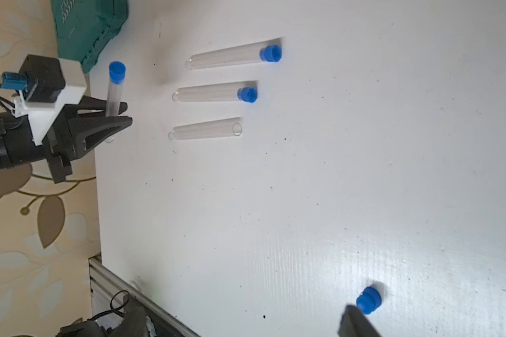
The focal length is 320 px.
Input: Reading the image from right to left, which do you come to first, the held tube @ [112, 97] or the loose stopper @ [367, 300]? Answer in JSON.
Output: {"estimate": "the loose stopper"}
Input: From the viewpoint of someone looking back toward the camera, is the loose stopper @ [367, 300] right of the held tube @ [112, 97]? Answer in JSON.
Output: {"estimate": "no"}
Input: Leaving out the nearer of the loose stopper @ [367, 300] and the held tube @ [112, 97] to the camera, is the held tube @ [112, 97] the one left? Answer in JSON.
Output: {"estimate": "yes"}
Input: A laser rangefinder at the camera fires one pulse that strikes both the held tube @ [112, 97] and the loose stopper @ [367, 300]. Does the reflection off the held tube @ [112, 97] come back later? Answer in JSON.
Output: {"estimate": "yes"}
